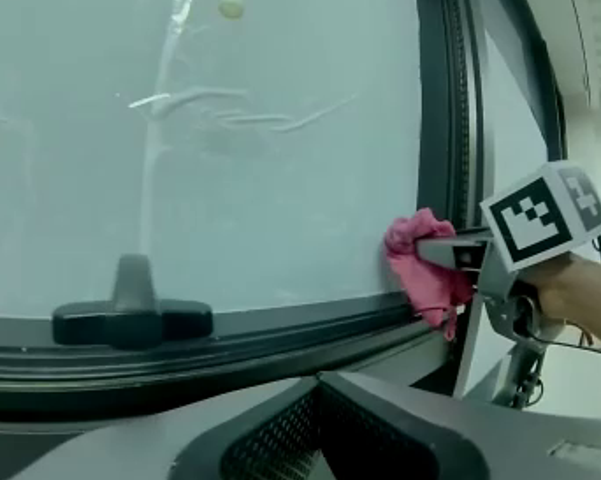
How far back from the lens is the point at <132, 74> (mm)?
180mm
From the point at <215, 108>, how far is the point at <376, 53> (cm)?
27cm
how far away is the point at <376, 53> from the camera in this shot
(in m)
0.33m
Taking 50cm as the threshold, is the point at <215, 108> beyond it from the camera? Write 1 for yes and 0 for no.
0
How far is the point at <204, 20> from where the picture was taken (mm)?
203mm
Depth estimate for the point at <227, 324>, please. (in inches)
9in
